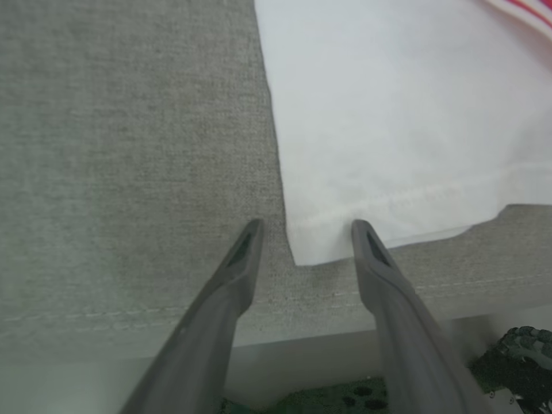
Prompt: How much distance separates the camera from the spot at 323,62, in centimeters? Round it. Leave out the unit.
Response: 9

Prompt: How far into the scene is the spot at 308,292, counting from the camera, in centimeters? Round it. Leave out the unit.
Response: 11

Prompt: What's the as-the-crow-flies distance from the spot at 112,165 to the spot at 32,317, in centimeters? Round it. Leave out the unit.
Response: 6

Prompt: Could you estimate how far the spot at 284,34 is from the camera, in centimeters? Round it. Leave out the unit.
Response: 9

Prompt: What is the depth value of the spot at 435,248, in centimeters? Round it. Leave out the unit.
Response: 11

